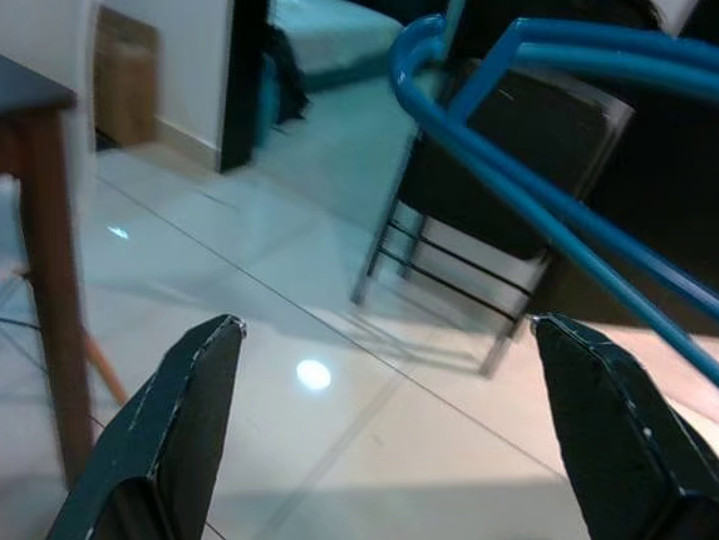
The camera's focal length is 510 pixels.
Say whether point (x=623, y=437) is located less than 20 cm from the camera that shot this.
yes
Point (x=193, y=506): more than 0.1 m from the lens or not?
no
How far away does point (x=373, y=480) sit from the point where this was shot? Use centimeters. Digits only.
90.8
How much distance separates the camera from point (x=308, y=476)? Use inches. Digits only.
35.1
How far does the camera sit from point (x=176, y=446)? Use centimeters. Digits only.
7.3
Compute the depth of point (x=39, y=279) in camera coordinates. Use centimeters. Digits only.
52.6
